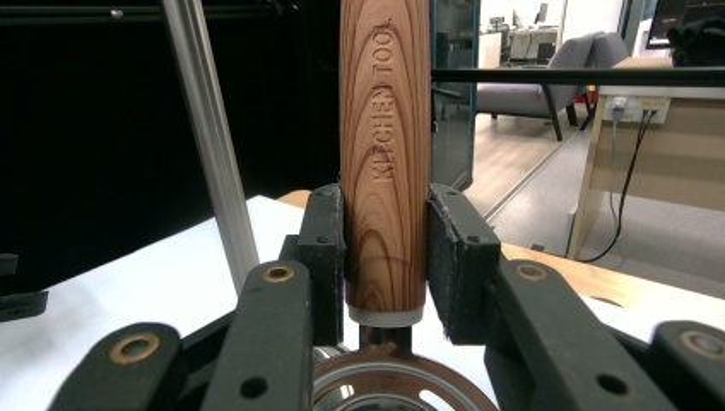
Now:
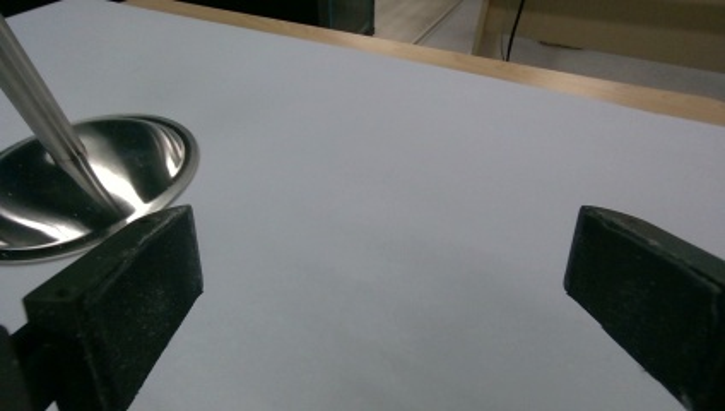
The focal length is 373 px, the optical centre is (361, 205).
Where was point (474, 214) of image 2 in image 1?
out of view
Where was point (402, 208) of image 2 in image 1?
out of view
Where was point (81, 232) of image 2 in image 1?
out of view
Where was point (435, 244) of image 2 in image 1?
out of view
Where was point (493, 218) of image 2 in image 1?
out of view
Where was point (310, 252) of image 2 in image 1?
out of view
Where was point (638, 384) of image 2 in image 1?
out of view
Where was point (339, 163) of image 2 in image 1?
out of view
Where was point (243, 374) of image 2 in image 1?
out of view
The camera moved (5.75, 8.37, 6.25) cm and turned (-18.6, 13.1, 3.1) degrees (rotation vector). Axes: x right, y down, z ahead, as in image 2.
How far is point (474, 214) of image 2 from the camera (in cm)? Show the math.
Match in image 1: out of view, so can't triangulate
Estimated depth ≈ 22.3 cm
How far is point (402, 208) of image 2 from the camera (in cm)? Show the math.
Match in image 1: out of view, so can't triangulate
Estimated depth ≈ 22.8 cm
